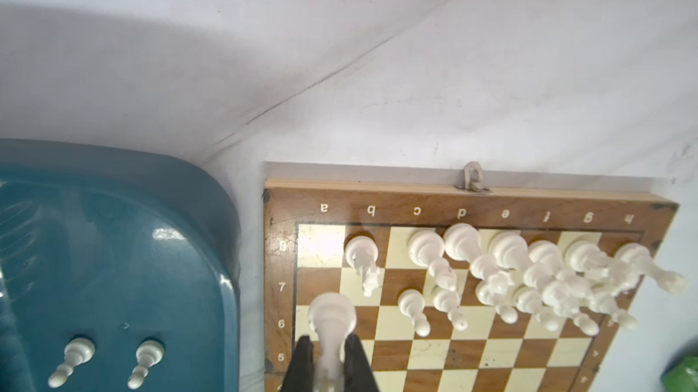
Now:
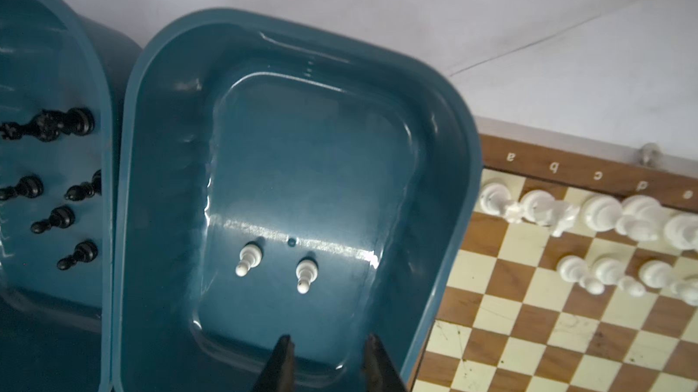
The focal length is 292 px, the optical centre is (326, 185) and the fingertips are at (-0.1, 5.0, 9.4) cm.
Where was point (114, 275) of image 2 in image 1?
out of view
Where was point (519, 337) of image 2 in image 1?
[379, 369]
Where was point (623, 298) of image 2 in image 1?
[466, 316]
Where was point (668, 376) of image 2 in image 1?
[519, 369]
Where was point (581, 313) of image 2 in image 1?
[432, 336]
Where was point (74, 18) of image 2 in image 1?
out of view
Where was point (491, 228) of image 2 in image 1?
[324, 280]
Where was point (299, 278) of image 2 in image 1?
[137, 366]
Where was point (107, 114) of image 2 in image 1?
out of view
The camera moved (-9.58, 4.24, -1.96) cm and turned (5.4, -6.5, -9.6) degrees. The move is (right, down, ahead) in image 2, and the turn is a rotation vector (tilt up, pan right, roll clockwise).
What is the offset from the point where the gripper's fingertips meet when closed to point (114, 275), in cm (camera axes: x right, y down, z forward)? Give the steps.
Match in image 1: out of view, so can't triangulate
Estimated depth ~ 15.6 cm
Right of the camera ~ -11.3 cm
Down from the camera ~ 4.5 cm
From the fingertips = (right, down, depth) - fingertips = (-11.3, 4.5, 15.6) - (-0.1, 5.0, 9.4) = (-11.2, -0.5, 6.2) cm
If I closed now, would that point be between the fingertips? no
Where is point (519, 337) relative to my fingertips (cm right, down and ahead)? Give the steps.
Match in image 1: (379, 369)
Lens distortion: small
Corrected for the turn = (379, 369) rotated by (-5.4, 6.5, 9.6) degrees = (382, 425)
Disparity in x = 382 - 519 = -137 px
Pixels from centre = 382 - 326 = 56 px
Depth = (focal length * move right - pixels from centre * move ahead) / disparity = (292 * (-9.58) - 56 * (-1.96)) / (-137) = (-2797.36 - (-109.76)) / (-137) = -2687.6 / (-137) = 19.6 cm
Right of the camera ~ 13.0 cm
Down from the camera ~ 9.6 cm
From the fingertips = (right, down, depth) - fingertips = (13.0, 9.6, 19.6) - (-0.1, 5.0, 9.4) = (13.1, 4.6, 10.2) cm
If I closed now, would that point be between the fingertips? no
